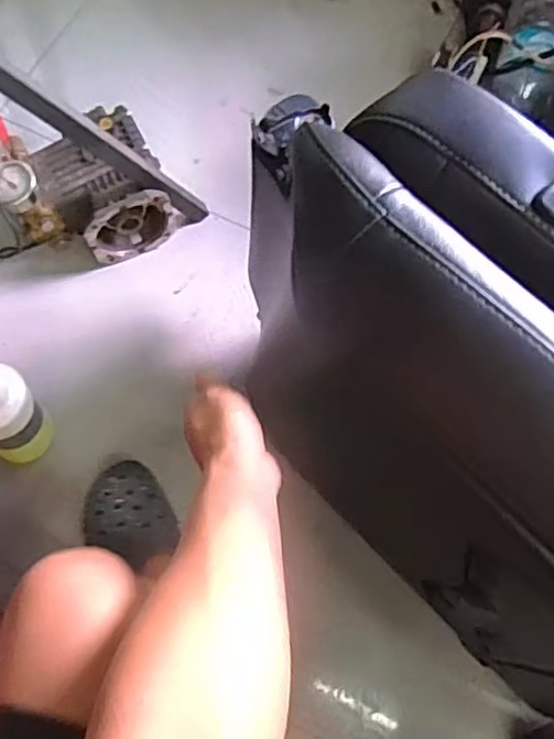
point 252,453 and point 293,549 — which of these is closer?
point 252,453

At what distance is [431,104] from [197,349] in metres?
0.53

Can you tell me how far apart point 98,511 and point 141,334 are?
11.12 inches

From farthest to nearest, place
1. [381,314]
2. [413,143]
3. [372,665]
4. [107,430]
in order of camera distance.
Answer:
[107,430] → [372,665] → [413,143] → [381,314]

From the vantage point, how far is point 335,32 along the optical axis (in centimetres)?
124.0

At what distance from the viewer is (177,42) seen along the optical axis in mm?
1323

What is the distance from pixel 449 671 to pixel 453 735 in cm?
7.3

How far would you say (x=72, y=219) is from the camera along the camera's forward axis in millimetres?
990

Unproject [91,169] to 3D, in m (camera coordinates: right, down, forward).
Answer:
(-0.266, -0.286, 0.959)

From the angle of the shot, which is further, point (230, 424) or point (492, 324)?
point (230, 424)

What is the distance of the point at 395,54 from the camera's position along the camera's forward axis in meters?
1.21

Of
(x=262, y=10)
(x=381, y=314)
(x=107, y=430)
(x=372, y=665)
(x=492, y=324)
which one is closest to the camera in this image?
(x=492, y=324)

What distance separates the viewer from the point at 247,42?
4.236ft

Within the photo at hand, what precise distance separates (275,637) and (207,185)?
846mm

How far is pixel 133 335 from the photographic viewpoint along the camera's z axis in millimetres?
997

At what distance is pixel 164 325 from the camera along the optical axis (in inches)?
39.43

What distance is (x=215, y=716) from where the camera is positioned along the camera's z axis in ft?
1.00

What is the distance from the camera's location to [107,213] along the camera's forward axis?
933 millimetres

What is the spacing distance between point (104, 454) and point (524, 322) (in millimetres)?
673

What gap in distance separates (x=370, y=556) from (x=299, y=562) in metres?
0.10

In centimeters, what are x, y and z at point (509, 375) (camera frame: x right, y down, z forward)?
(15.4, 0.4, 46.2)

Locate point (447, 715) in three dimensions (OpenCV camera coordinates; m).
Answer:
(0.212, 0.432, 0.842)
